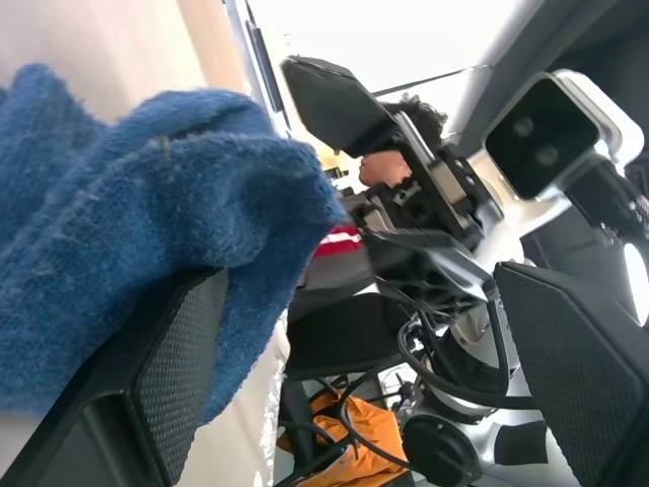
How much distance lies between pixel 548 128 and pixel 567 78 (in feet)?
0.113

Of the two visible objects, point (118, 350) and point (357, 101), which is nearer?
point (118, 350)

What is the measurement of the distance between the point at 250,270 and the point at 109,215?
0.041m

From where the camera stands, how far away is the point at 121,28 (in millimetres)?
189

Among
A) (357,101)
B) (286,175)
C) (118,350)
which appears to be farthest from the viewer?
(357,101)

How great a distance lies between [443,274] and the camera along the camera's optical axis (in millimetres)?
142

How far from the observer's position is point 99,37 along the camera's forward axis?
0.165 metres

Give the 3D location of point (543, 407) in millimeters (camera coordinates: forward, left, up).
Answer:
(79, -44, -33)

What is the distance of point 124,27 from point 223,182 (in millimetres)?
173

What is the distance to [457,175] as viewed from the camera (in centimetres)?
16.4

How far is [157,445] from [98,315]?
27mm

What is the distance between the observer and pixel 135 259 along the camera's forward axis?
73mm

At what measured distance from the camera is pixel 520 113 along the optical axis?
162 millimetres

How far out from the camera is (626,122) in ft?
0.499

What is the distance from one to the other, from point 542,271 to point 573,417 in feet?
0.097

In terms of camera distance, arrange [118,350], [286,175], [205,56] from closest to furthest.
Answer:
[118,350]
[286,175]
[205,56]

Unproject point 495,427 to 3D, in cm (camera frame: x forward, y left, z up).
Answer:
(31.2, -13.4, -14.5)

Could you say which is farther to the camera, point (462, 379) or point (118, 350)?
point (462, 379)

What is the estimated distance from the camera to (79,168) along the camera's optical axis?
7.1 centimetres

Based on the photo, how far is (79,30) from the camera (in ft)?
0.490

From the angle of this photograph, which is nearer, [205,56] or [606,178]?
[606,178]

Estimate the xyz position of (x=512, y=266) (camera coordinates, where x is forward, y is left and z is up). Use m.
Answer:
(0.093, -0.044, -0.005)

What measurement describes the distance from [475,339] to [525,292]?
0.649 feet
